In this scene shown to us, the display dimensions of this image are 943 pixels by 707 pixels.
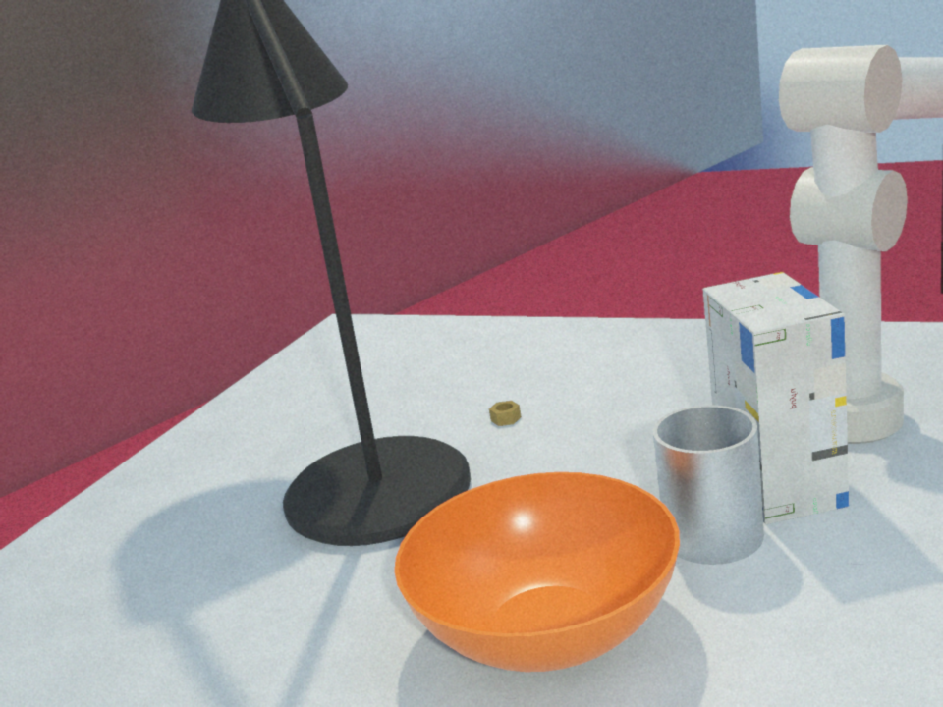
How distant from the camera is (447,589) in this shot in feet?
2.30

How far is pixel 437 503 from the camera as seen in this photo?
824 millimetres

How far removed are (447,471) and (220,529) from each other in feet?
0.66

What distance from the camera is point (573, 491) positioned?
73.8 centimetres

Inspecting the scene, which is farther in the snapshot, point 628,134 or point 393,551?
point 628,134

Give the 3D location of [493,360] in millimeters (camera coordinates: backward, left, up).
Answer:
(-1118, -24, -8)

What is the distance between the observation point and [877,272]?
0.80m

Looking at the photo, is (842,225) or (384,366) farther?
(384,366)

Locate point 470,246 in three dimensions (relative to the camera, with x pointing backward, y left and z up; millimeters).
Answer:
(-4192, 6, 436)

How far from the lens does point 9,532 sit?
2.82 metres

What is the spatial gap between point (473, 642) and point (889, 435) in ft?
1.39

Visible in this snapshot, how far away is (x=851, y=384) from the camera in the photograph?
830 mm

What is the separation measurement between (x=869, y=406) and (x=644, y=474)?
0.613ft

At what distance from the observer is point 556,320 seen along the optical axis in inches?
47.21

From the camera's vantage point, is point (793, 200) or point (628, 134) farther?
point (628, 134)

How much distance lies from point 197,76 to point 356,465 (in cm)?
264.2

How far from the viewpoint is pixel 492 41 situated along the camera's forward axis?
13.413 ft
